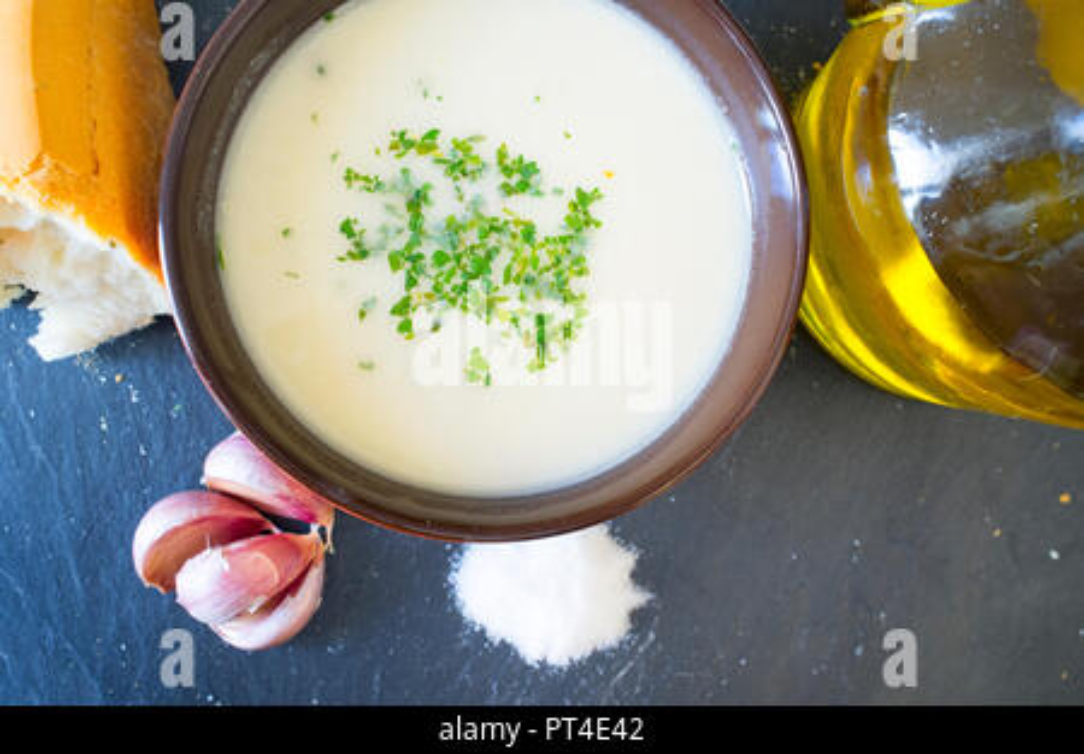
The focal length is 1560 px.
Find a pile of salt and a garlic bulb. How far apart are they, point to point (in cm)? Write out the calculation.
Pile of salt: at (550, 593), depth ≈ 37.8 cm
Garlic bulb: at (239, 548), depth ≈ 36.1 cm
Difference across the image ≈ 7.3 cm
Depth difference = 37.8 - 36.1 = 1.7 cm
Straight-line distance = sqrt(difference across the image^2 + depth difference^2) = sqrt(7.3^2 + 1.7^2) = 7.5 cm
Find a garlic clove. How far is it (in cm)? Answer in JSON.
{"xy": [242, 574], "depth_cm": 35.8}
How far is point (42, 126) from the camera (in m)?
0.329
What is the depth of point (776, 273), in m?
0.334
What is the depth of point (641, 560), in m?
0.381
